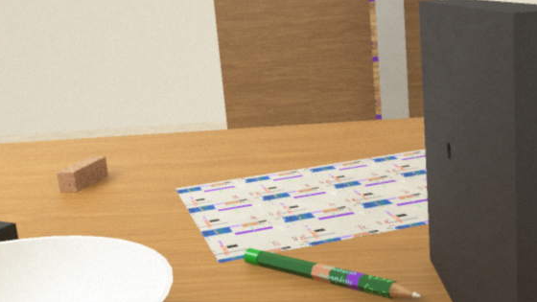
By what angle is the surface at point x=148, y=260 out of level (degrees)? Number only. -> 63
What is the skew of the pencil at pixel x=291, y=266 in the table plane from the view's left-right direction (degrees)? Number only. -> 42
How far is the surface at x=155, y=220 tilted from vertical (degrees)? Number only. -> 90
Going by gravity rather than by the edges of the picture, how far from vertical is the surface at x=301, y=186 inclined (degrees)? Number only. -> 90
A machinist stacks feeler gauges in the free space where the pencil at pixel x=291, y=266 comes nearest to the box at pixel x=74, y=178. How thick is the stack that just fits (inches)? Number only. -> 11
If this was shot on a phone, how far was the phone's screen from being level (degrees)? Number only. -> 77
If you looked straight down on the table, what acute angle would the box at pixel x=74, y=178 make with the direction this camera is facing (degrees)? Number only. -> 18
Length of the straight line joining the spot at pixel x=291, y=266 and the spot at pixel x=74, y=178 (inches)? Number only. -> 13
